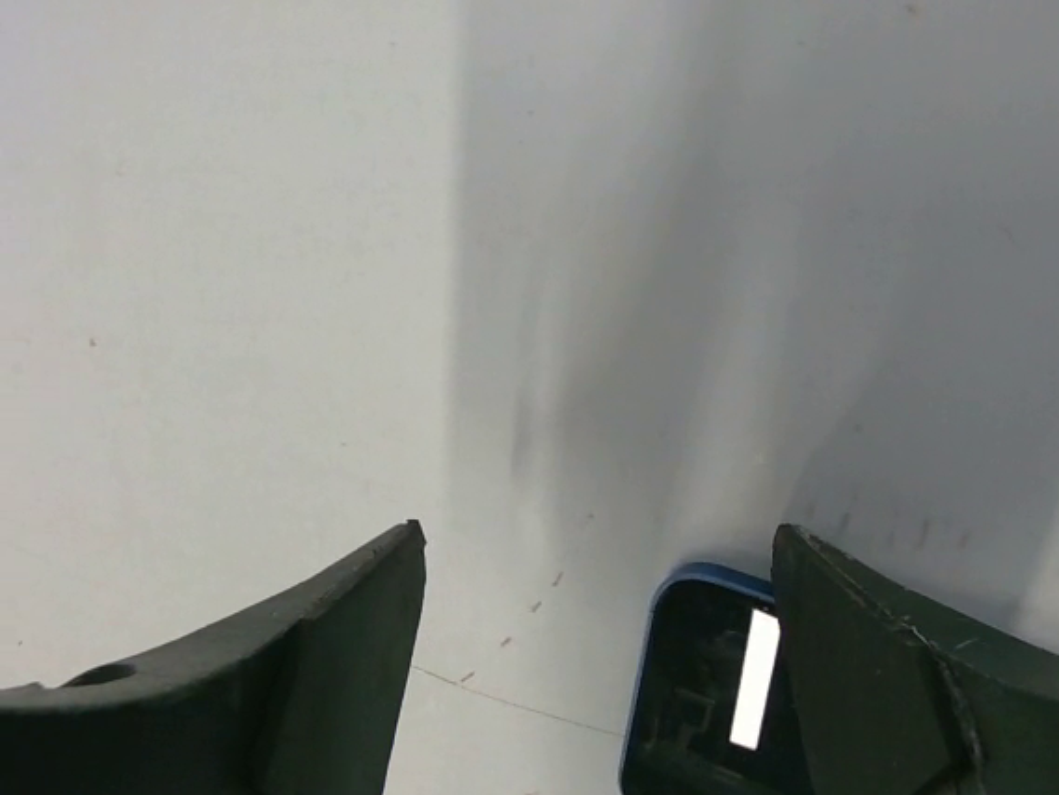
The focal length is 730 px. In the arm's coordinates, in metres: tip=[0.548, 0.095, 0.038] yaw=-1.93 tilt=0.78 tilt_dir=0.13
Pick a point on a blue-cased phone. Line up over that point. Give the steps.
Blue-cased phone: at (717, 727)
Spot straight below the gripper: (634, 508)
Gap right in the picture ≈ 0.021 m
Gap up in the picture ≈ -0.050 m
Picture right, in the arm's axes = (cos(yaw), sin(yaw)) = (cos(-1.93), sin(-1.93)) = (-0.352, -0.936)
Picture up, in the arm's axes = (-sin(yaw), cos(yaw)) = (0.936, -0.352)
Move = gap right × picture right + gap up × picture up = 0.021 × (-0.352, -0.936) + (-0.050) × (0.936, -0.352) = (-0.054, -0.002) m
New position = tip + move = (0.548, 0.095) + (-0.054, -0.002) = (0.494, 0.093) m
Distance to move = √((-0.054)² + (-0.002)²) = 0.054 m
Lined up already (within 0.02 m)? 0.054 ≥ 0.02, so no
